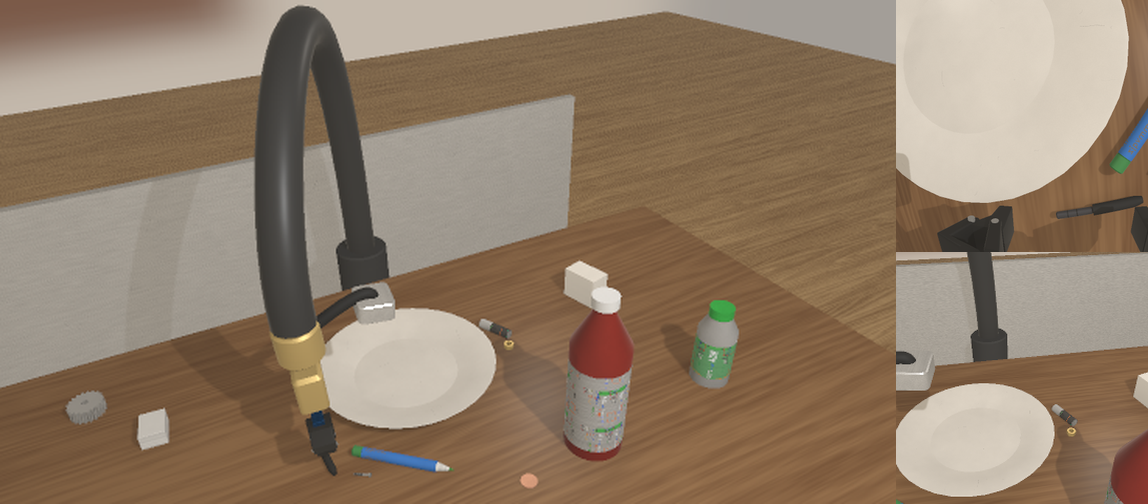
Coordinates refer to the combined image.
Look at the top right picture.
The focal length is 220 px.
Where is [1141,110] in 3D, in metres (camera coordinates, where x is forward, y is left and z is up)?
(0.155, -0.091, 0.012)

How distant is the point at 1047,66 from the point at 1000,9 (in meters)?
0.063

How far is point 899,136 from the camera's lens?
186mm

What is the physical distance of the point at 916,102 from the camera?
7.48 inches

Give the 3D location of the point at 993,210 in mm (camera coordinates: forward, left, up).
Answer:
(188, 27, -74)

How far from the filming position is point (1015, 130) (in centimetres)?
17.0

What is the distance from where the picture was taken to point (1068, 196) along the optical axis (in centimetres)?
17.3

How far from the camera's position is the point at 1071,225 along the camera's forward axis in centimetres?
17.5

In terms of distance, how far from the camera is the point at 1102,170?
0.165 meters

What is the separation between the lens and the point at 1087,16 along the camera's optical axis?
0.144 meters

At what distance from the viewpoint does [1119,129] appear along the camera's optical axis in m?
0.160
